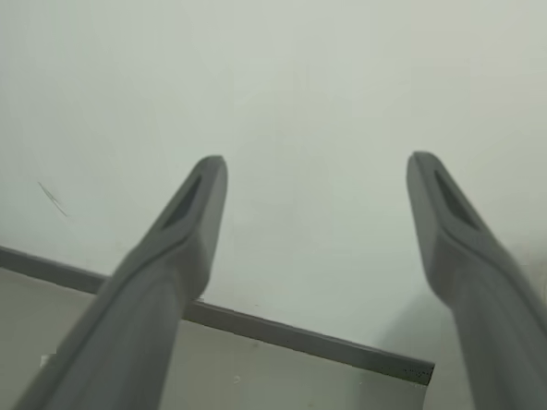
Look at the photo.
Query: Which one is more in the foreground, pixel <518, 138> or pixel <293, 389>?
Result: pixel <518, 138>
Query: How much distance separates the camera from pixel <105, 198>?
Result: 57.2 cm
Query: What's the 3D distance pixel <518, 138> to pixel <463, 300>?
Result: 34.2 cm
